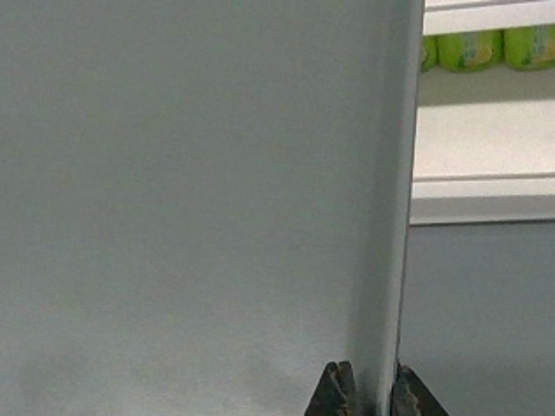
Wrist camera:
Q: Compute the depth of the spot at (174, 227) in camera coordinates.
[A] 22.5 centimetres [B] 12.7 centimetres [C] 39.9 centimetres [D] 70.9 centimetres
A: [B] 12.7 centimetres
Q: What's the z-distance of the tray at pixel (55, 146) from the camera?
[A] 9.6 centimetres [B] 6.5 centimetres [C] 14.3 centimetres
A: [C] 14.3 centimetres
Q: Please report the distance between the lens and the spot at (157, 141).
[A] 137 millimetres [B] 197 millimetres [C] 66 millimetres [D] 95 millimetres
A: [A] 137 millimetres
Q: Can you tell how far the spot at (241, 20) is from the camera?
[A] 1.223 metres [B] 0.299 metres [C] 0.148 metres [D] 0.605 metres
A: [C] 0.148 metres
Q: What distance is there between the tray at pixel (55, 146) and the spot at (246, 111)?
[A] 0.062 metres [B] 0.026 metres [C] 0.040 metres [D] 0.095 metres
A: [C] 0.040 metres
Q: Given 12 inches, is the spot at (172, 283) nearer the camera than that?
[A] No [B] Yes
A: [B] Yes
